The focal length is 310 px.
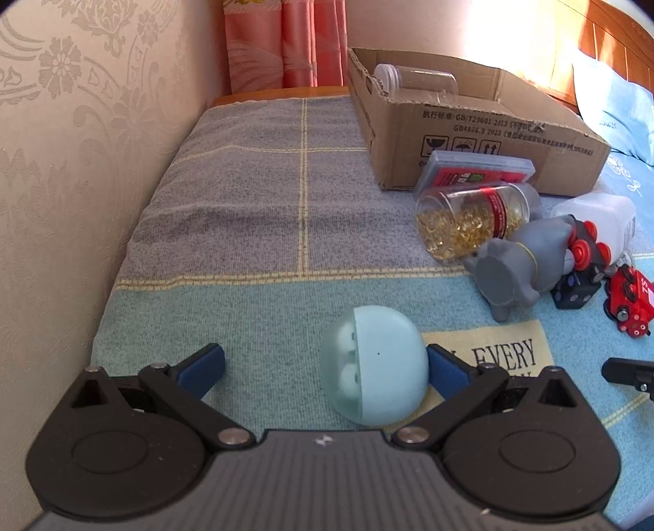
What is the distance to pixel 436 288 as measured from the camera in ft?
0.57

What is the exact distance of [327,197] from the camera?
22.5cm

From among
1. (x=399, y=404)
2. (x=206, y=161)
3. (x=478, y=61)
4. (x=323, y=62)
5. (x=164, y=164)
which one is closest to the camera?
(x=399, y=404)

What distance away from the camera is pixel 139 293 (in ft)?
0.57

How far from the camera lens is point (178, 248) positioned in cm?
19.4

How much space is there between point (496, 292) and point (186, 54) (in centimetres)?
43.1

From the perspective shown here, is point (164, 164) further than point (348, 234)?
Yes

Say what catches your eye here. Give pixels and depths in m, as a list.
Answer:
- pale blue earbud case [376, 382]: 0.113 m

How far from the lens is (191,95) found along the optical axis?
1.087 ft

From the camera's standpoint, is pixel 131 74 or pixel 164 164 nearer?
pixel 131 74

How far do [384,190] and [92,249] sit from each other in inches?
8.95

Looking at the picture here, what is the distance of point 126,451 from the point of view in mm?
47

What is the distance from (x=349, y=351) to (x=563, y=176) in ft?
0.87

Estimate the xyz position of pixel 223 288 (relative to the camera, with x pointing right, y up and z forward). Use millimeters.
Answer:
(-60, -9, 176)

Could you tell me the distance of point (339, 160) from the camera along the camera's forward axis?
26.1 centimetres

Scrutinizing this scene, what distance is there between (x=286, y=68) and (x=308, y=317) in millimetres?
478

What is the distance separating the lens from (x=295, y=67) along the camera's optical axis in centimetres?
43.9

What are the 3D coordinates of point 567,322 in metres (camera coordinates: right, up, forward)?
(0.164, -0.033, 0.154)
